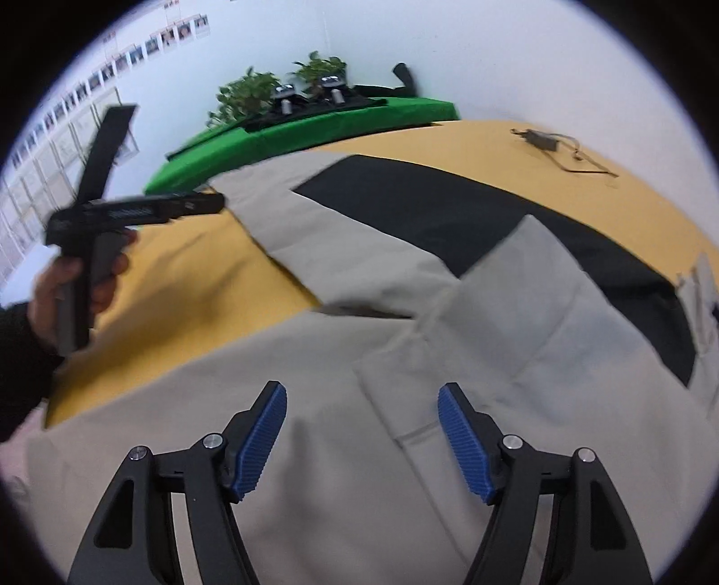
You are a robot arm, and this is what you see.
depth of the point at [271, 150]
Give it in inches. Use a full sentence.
In this image, the depth of the point at [271, 150] is roughly 30.1 in.
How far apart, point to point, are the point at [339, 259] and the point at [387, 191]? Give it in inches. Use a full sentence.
The segment joining the point at [339, 259] and the point at [387, 191] has a length of 4.8 in.
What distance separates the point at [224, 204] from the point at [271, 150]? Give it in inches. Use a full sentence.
The point at [271, 150] lies at a distance from the point at [224, 204] of about 28.1 in.
